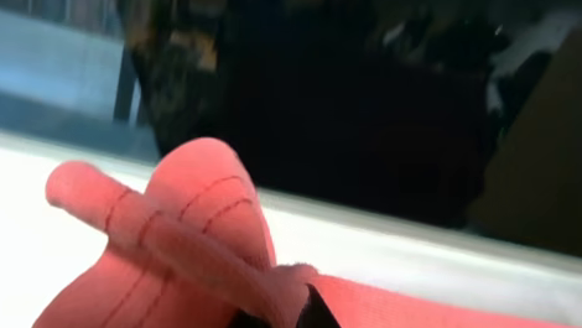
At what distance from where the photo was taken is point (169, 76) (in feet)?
1.484

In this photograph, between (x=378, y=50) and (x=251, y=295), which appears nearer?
(x=251, y=295)

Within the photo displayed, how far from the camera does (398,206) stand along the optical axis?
1.841 feet

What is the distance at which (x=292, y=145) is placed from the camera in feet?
1.663

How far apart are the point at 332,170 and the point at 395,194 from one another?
0.321ft

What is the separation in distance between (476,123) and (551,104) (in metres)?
0.091

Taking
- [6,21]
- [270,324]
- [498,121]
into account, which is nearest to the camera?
[270,324]

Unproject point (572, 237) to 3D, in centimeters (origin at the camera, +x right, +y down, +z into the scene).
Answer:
(42.4, 11.0, 60.8)

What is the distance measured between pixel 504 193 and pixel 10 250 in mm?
654

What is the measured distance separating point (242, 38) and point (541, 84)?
1.174 feet

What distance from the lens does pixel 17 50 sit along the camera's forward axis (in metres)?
0.427

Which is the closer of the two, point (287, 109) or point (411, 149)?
point (287, 109)

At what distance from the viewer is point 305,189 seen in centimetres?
53.9

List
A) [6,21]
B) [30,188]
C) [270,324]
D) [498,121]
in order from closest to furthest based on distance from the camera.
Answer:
[270,324] → [6,21] → [30,188] → [498,121]

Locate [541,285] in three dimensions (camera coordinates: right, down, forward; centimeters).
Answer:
(37.2, 18.0, 59.9)

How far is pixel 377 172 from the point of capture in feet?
1.751

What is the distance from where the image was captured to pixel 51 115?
1.522 feet

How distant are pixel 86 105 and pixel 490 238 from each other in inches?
22.82

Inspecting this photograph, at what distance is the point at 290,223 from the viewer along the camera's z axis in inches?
20.38

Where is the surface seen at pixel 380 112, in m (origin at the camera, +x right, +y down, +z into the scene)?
(0.109, -0.063, 0.491)

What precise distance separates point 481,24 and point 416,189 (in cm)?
22.0

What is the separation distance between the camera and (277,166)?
0.519 meters
